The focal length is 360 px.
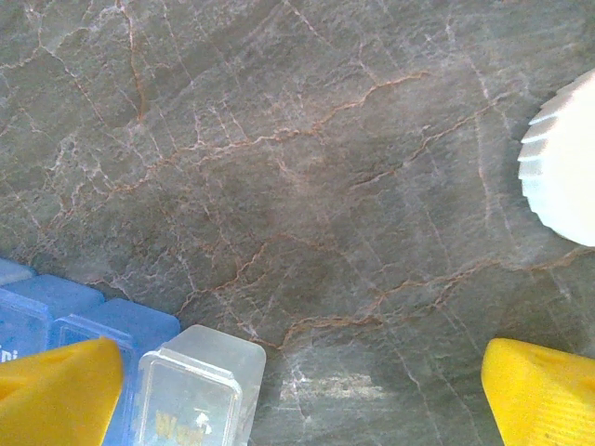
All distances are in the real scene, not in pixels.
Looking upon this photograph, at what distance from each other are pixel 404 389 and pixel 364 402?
12 millimetres

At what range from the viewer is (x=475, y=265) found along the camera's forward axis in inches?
3.59

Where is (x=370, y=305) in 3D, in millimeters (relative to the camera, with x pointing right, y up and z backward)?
(19, -23, -99)

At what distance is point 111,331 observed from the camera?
0.315ft

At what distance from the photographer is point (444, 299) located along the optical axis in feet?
0.309

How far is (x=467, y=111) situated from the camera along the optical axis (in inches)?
3.45

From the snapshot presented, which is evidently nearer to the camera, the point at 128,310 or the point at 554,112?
the point at 554,112

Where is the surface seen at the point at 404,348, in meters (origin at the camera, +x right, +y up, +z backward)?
(0.028, -0.035, -0.098)

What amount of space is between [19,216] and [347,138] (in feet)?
0.384

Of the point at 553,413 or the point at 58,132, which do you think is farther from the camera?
the point at 58,132

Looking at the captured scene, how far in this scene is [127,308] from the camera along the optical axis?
0.112 m

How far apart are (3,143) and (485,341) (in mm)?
164

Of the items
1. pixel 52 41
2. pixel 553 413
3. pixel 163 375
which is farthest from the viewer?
pixel 52 41

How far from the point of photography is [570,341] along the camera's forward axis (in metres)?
0.088

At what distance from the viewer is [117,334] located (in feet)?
0.313

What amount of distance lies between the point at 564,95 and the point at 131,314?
0.404 ft

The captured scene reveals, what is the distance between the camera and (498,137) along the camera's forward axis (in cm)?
8.7

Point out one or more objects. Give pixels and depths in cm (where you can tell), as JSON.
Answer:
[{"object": "pill box", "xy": [102, 321], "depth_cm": 10.0}, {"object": "grey marble tabletop", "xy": [307, 186], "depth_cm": 10.0}, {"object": "clear compartment lid", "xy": [195, 390]}, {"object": "white ribbed bottle cap", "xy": [566, 167], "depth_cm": 7.1}]
